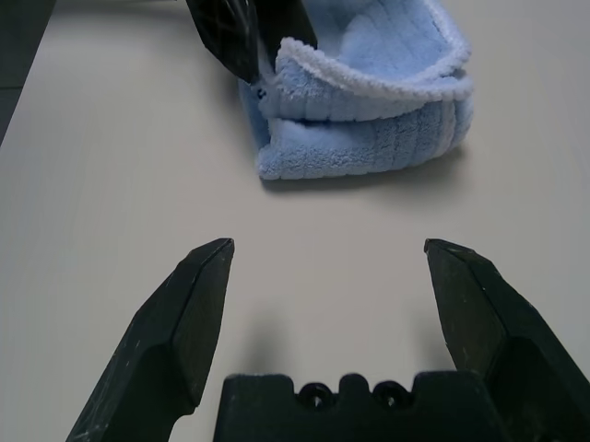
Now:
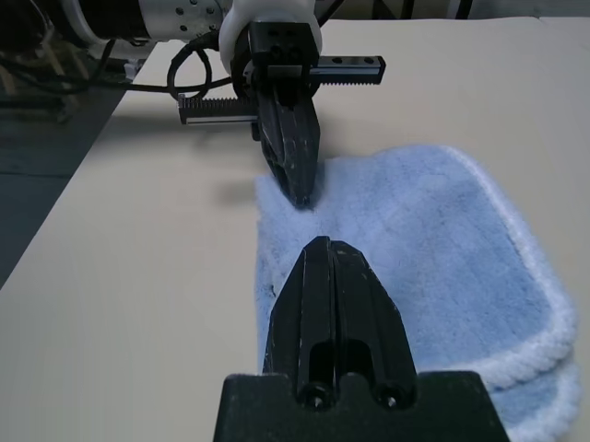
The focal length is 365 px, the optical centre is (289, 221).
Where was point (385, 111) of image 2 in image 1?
out of view
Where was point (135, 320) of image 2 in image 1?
[97, 119]
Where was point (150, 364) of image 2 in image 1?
[115, 145]
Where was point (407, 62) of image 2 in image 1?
out of view
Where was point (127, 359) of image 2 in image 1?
[95, 144]
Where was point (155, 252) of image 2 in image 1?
[106, 72]
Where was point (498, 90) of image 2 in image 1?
out of view
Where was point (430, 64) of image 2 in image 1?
out of view
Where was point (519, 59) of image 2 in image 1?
out of view
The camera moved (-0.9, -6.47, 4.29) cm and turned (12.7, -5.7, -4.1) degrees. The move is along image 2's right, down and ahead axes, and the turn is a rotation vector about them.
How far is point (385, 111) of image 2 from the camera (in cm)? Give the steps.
Match in image 1: out of view, so can't triangulate
Depth ≈ 34.1 cm
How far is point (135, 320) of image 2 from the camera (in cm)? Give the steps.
Match in image 1: (97, 119)
Lens distortion: small
Without the rotation = (97, 119) rotated by (-12.7, 5.7, 4.1) degrees = (152, 194)
Disparity in y = 194 - 320 = -126 px
Pixels from centre = 194 - 221 = -27 px
Depth = (focal length · move down - pixels from centre · move ahead) / disparity = (365 · (-6.47) - (-27) · 4.29) / (-126) = (-2361.55 - (-115.83)) / (-126) = -2245.72 / (-126) = 17.8 cm
